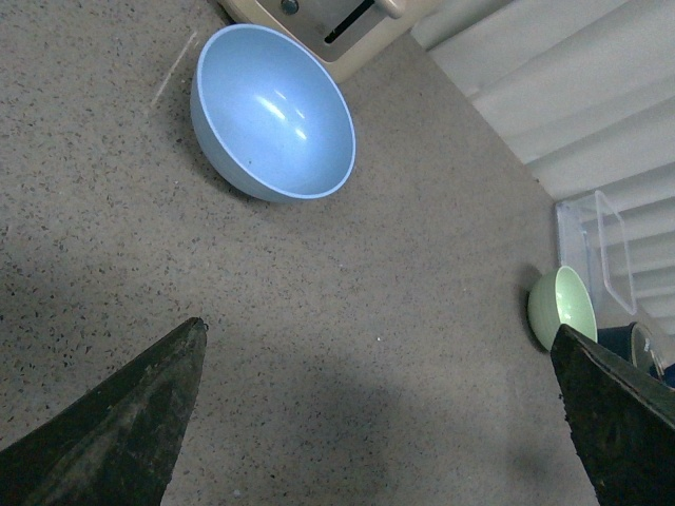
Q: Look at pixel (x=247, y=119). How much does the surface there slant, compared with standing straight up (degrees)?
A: 85
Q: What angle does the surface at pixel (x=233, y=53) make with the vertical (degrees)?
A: 23
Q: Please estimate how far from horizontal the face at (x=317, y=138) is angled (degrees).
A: 64
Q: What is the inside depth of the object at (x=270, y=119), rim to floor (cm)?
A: 5.3
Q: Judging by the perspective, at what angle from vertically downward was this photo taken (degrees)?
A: 45
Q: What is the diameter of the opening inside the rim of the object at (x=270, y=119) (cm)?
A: 13.1
